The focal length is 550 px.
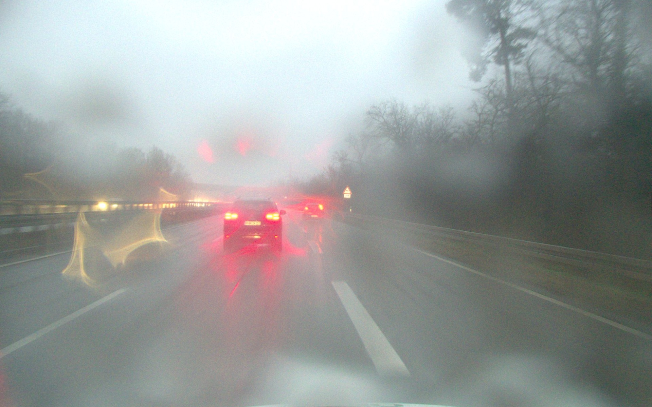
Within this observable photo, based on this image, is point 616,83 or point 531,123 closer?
point 616,83

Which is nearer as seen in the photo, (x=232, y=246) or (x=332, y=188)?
(x=232, y=246)

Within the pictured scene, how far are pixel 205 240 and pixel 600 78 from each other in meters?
20.9

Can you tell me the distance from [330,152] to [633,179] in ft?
96.6

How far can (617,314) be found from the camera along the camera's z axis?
8186mm

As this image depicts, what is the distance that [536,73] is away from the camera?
24875 mm

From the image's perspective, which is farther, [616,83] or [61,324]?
[616,83]

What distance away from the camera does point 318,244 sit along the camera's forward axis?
165 feet

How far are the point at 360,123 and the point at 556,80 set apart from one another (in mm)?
26346

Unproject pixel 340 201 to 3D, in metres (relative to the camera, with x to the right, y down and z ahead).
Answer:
(0.87, 0.15, 50.54)

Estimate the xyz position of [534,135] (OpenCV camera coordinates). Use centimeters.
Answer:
(972, -297, 2622)

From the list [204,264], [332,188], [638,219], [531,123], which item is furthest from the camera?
[332,188]

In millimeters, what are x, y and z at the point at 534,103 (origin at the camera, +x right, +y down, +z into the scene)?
(9664, -4398, 26081)

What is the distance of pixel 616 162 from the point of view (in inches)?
948

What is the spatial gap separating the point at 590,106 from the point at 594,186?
138 inches

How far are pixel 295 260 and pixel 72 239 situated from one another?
8599mm

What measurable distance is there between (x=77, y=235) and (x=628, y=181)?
23.1 metres

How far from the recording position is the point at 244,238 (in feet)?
51.7

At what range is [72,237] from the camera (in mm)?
19100

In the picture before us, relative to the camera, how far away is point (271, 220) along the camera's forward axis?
624 inches

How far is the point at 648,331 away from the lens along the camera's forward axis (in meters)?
6.89

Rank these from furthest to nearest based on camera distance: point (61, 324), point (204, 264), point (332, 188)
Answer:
point (332, 188), point (204, 264), point (61, 324)

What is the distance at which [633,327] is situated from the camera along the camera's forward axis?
7.21 metres
